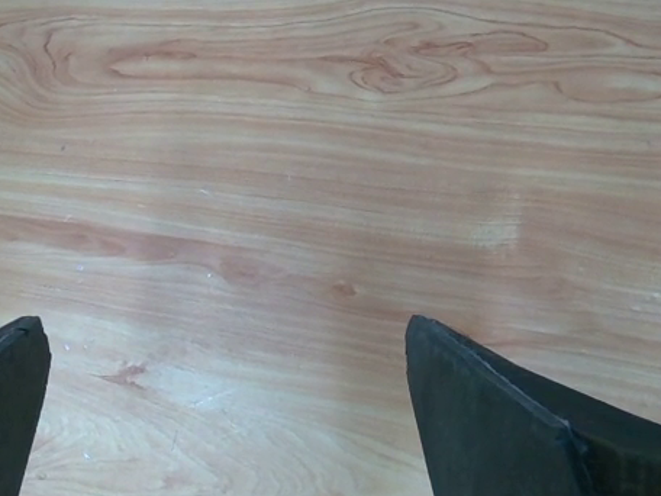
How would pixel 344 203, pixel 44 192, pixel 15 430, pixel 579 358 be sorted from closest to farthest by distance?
pixel 15 430
pixel 579 358
pixel 344 203
pixel 44 192

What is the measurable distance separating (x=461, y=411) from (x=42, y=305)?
0.25m

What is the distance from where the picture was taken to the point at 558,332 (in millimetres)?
266

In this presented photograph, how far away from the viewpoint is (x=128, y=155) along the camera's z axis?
0.30 metres

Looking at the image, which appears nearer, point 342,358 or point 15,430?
point 15,430

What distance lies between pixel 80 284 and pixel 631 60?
0.867ft

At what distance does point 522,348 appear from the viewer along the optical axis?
266 millimetres

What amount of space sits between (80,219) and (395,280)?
15.9 centimetres

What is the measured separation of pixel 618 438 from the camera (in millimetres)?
82

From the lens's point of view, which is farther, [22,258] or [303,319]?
[22,258]

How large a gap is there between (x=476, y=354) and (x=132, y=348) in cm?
21.1

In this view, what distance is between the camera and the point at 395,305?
0.28 meters

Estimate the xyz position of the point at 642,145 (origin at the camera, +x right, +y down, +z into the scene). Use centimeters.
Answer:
(12.2, -4.1, 27.2)

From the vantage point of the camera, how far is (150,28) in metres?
0.31

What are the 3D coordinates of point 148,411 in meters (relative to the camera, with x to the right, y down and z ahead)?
(-0.086, 0.077, 0.283)

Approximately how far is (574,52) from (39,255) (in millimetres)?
265

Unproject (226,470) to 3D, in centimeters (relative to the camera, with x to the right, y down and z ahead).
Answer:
(-4.7, 10.0, 27.4)

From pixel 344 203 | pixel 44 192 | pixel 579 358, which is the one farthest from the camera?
pixel 44 192

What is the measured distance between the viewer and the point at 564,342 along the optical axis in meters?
0.27

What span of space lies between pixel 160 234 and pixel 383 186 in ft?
0.35

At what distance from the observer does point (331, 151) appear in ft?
0.95

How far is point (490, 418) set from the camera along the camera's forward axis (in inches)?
4.11

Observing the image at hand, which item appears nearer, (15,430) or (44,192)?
(15,430)
